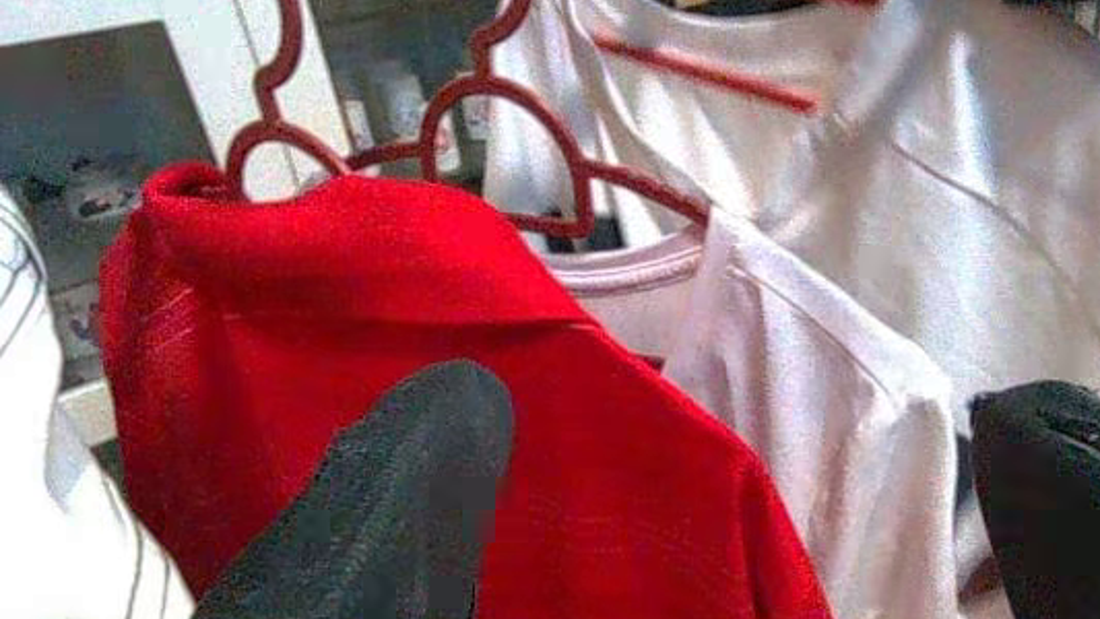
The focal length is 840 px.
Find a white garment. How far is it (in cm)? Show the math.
Location: (840, 405)
Edge pixels: (680, 231), (957, 609)
Apparent size = √((957 - 680)² + (609 - 231)²) = 469 px
Real size ≈ 17.4 cm
Depth = focal length · real size / apparent size = 840 · 17.4 / 469 = 31.2 cm
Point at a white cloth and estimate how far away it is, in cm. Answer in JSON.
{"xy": [997, 188], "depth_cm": 30.7}
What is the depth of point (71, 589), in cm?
18.5
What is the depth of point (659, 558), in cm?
30.2
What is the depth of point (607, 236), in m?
0.347
